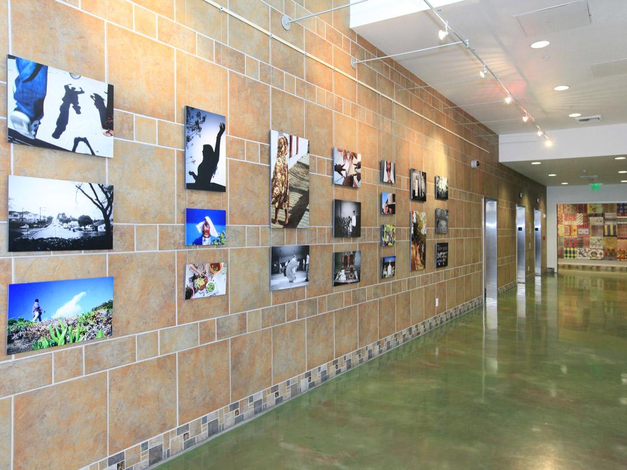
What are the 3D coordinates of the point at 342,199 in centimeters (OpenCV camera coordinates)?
(35, -42, 564)

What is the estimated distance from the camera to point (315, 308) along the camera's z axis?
5.20m

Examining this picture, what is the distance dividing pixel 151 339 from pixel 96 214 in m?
0.99

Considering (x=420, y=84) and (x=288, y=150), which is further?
(x=420, y=84)

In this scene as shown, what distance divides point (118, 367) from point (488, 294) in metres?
10.5

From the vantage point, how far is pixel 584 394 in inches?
195

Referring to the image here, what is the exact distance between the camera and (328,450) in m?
3.71

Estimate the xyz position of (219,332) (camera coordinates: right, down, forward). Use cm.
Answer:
(-78, 81, 400)

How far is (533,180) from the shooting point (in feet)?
56.0

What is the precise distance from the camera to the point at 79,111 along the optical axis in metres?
2.97

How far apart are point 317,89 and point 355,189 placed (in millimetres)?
1322

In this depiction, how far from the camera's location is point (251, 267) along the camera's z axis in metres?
4.31

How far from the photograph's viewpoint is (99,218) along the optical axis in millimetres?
3084

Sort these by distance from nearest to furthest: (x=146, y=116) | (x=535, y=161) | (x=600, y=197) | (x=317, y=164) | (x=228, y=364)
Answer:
(x=146, y=116), (x=228, y=364), (x=317, y=164), (x=535, y=161), (x=600, y=197)

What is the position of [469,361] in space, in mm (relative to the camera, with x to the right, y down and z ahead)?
(2049, 1652, 6225)

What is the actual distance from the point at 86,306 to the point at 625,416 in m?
4.68

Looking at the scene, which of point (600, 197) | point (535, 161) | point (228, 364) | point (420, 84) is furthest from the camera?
point (600, 197)

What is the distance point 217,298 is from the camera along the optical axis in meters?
3.98

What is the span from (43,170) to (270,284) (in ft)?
7.28

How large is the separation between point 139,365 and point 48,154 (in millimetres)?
1518

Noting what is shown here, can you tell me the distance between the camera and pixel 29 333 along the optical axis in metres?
2.76

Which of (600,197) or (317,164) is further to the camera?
(600,197)

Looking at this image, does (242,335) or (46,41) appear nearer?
(46,41)
